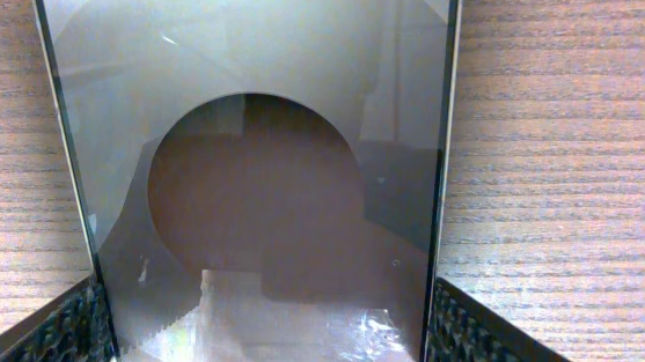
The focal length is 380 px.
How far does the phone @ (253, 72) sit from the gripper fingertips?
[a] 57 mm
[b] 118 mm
a
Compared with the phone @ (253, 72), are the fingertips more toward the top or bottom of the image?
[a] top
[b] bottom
b
